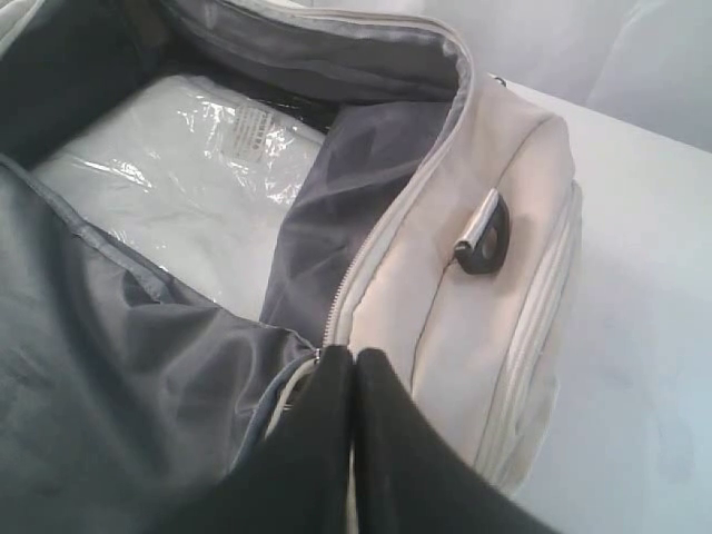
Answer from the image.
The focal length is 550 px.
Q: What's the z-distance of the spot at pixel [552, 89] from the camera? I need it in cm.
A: ~75.5 cm.
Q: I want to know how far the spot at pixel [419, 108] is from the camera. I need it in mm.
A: ~364 mm.
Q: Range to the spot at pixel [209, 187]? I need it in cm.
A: ~45.3 cm.
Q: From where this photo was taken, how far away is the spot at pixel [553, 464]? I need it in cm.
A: ~38.7 cm.
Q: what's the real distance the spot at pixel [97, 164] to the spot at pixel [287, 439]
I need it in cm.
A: ~44.0 cm.
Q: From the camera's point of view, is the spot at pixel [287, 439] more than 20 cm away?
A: No.
